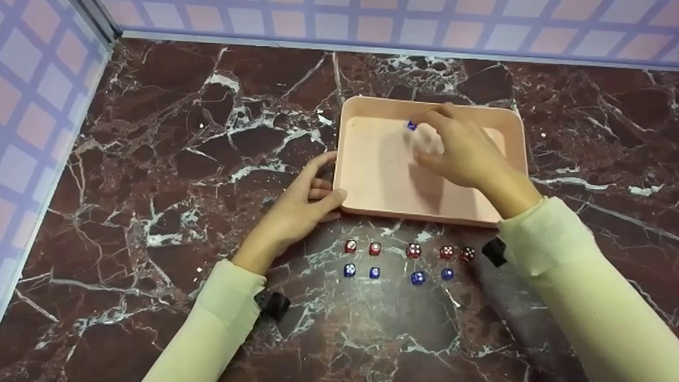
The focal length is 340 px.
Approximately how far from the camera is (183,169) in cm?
53.0

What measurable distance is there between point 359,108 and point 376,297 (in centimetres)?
29.8

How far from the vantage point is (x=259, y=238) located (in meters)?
0.39

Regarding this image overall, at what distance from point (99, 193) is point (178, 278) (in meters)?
0.19

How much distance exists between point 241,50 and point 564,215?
55.7cm

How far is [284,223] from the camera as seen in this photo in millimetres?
399

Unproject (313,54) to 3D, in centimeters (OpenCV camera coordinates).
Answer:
(-4.7, -24.4, 62.8)

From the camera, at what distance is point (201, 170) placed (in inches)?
20.86

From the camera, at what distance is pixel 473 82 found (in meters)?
0.61

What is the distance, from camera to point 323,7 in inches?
23.82

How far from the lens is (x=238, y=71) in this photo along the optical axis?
60.8cm

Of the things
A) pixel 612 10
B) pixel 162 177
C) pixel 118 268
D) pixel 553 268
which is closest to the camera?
pixel 553 268

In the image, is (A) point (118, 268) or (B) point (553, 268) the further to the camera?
(A) point (118, 268)

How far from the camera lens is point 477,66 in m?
0.63

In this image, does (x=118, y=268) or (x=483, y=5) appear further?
(x=483, y=5)

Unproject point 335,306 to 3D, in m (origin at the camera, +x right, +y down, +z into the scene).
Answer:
(-0.006, 0.154, 0.452)

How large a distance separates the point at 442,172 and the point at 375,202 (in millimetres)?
114

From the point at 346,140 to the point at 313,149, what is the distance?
0.183 ft

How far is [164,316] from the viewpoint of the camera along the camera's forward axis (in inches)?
17.25

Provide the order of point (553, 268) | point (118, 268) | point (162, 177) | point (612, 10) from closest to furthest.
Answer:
point (553, 268)
point (118, 268)
point (162, 177)
point (612, 10)

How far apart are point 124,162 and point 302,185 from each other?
0.30 meters

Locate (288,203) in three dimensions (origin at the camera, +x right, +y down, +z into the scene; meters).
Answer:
(-0.062, 0.015, 0.419)

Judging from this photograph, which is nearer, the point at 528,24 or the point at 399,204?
the point at 399,204
